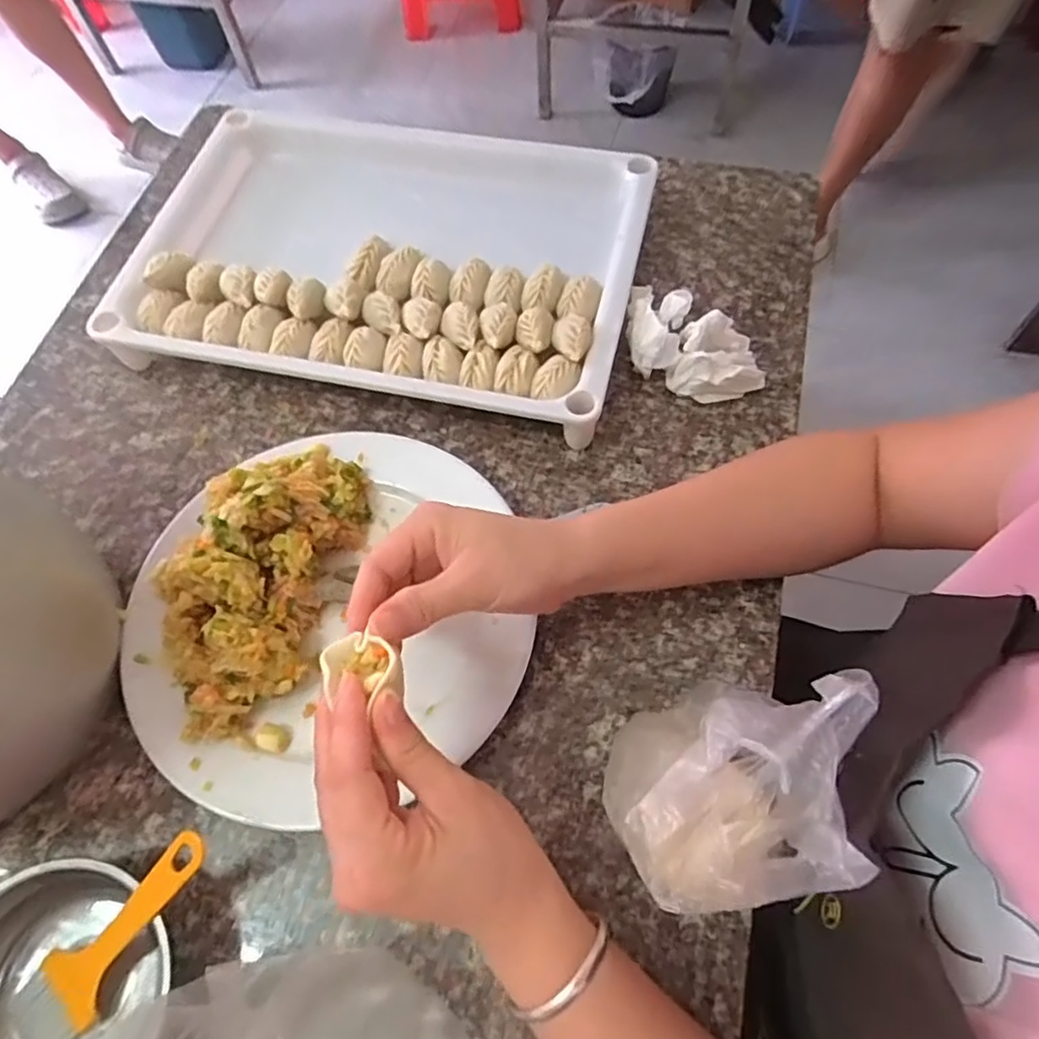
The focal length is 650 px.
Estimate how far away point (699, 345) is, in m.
0.452
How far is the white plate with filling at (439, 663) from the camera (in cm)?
38.8
